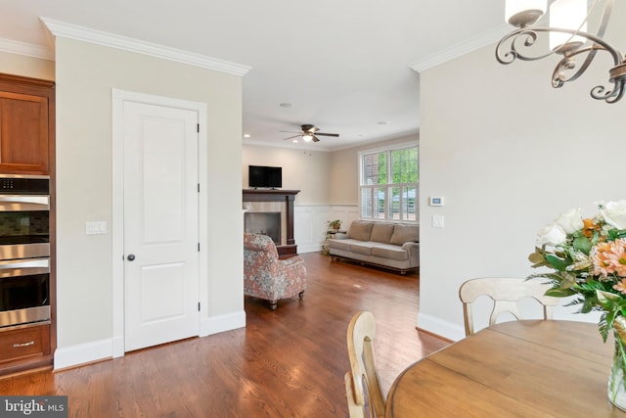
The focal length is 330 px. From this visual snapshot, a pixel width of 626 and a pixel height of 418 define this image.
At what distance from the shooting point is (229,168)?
3.44 m

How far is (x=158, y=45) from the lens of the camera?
2.96 meters

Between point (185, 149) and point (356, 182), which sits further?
point (356, 182)

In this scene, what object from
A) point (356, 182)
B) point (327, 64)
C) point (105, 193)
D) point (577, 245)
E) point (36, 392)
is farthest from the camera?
point (356, 182)

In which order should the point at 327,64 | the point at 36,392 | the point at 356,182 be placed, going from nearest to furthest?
the point at 36,392 → the point at 327,64 → the point at 356,182

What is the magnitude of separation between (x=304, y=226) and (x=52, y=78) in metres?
6.23

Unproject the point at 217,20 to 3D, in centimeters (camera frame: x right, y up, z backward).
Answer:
(-75, 149, -258)

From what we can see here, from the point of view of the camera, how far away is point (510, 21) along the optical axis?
1297mm

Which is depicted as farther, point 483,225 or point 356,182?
point 356,182

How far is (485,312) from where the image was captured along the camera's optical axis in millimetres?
2893

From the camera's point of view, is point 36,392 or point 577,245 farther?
point 36,392

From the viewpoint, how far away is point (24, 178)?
2559 mm

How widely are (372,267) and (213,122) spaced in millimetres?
4696

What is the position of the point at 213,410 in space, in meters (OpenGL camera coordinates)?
(-0.65, -1.32, -2.13)

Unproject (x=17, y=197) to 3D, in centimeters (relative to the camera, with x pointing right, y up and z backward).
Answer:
(-227, 9, -251)

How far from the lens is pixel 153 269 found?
305cm

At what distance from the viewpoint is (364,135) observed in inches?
289

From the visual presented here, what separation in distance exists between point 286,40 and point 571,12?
2145 millimetres

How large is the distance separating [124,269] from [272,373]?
158 centimetres

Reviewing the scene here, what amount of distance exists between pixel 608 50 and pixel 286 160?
294 inches

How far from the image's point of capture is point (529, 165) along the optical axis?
2.63 meters

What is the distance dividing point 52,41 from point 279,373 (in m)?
3.36

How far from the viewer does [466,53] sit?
301 cm
